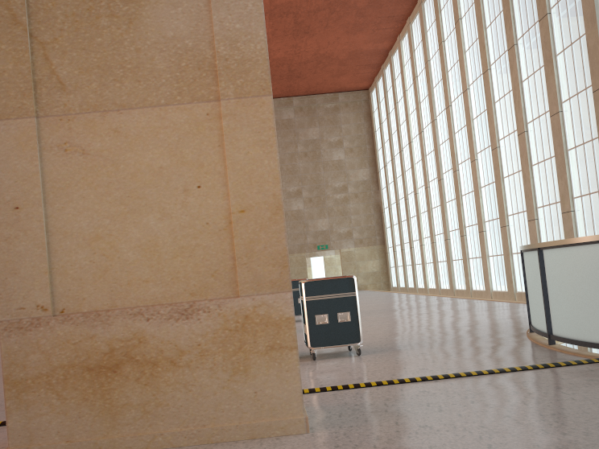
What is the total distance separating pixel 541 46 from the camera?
26.6m

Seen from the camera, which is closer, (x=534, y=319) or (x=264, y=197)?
(x=264, y=197)

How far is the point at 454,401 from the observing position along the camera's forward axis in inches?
322

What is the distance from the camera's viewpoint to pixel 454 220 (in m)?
40.1

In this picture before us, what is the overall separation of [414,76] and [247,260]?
40.4 metres

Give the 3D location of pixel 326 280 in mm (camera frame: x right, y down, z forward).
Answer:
(511, 1067, 13542)

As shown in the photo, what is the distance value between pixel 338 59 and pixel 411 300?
2504 cm

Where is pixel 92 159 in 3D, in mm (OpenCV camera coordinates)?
(-2150, -673, 7387)

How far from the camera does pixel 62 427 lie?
7123 millimetres

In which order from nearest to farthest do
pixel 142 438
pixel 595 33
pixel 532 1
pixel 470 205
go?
1. pixel 142 438
2. pixel 595 33
3. pixel 532 1
4. pixel 470 205

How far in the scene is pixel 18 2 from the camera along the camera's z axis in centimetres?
745

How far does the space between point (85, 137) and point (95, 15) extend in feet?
4.27

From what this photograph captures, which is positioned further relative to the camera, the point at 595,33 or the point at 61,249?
the point at 595,33

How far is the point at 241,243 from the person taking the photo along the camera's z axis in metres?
7.37

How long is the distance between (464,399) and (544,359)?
10.2 feet

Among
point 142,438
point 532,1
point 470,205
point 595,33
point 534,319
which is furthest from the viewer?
point 470,205

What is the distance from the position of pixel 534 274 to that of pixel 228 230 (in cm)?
744

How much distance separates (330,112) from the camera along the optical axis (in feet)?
205

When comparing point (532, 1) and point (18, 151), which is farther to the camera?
point (532, 1)

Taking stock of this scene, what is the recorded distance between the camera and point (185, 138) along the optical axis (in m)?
7.45

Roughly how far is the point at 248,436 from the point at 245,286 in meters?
1.52

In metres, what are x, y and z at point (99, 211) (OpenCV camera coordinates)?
(-2.08, -0.14, 7.35)

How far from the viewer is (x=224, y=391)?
7.24m
